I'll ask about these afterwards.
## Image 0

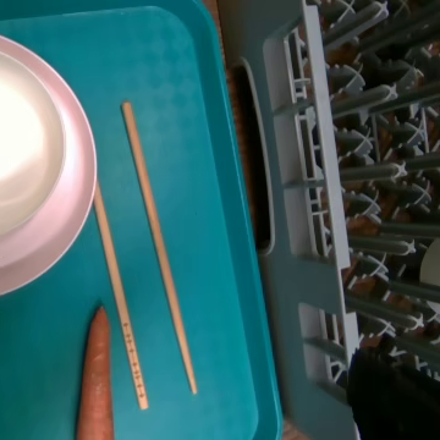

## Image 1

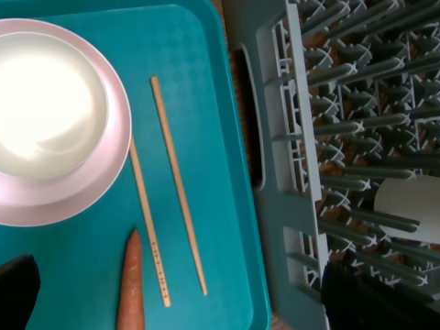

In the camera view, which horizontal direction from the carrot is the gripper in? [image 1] Right.
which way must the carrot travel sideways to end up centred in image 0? Right.
